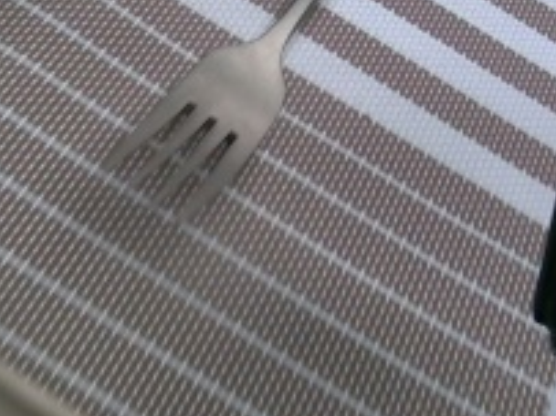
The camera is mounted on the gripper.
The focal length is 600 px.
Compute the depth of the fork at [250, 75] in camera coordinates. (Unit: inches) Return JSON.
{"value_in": 5.6}

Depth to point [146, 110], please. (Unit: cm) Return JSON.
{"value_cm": 13.1}

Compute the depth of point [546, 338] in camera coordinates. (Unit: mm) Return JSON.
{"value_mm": 150}

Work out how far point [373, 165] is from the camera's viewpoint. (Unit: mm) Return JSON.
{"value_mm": 147}

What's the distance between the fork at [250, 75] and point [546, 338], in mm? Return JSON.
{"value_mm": 92}

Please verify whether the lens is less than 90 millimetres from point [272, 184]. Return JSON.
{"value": false}

